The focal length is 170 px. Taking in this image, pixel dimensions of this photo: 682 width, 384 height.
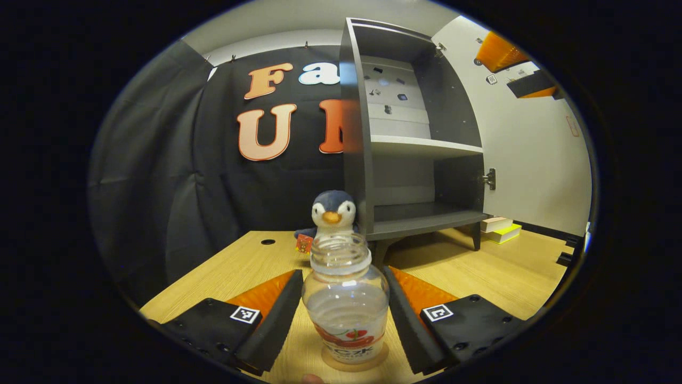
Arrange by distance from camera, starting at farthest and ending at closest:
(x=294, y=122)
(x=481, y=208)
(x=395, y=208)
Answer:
(x=294, y=122) > (x=395, y=208) > (x=481, y=208)

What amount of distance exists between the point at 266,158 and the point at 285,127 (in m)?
0.18

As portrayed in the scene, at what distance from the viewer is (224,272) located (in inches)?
13.28

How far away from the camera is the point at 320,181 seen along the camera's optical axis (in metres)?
0.76

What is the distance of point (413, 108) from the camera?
1.923 ft

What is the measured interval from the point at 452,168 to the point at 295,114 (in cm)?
72.0

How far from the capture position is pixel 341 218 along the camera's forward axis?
1.235 ft

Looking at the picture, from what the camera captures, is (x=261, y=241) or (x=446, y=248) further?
(x=261, y=241)

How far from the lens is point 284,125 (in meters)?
0.72

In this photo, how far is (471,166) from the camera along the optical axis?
392 millimetres

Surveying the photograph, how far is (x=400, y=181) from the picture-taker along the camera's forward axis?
59.1cm

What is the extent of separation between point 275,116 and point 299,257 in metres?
0.71

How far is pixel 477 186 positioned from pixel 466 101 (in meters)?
0.30

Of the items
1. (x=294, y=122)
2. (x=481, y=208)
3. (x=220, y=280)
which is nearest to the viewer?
(x=220, y=280)

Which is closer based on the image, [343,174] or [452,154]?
[452,154]

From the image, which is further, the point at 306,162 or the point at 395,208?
the point at 306,162

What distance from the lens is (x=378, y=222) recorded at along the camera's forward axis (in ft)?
1.34

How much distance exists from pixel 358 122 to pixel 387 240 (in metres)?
0.30

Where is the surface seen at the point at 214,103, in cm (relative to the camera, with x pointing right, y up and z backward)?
(-71.2, 58.2, -63.6)

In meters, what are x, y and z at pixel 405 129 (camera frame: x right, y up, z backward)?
(0.257, 0.285, -0.588)

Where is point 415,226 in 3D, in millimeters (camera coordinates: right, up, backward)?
(173, -85, -355)

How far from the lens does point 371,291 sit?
0.10m

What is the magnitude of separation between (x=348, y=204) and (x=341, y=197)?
0.02m
